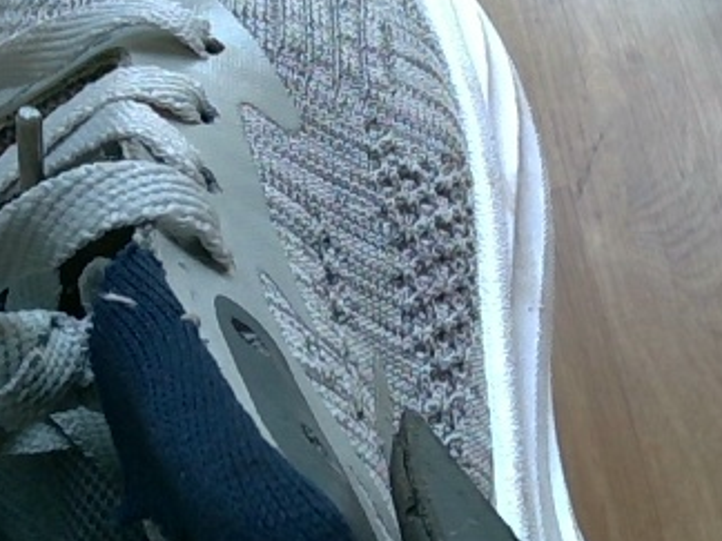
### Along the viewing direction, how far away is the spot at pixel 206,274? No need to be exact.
around 87 mm

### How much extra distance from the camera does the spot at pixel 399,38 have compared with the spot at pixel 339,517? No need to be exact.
around 69 mm

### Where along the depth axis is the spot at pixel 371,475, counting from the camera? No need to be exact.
around 83 mm

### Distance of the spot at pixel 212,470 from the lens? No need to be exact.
around 71 mm

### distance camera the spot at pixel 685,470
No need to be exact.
around 540 mm

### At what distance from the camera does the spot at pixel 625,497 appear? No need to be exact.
around 544 mm

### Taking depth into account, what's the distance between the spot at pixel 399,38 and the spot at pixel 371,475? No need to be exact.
around 82 mm

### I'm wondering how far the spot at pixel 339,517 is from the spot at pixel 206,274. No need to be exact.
around 27 mm

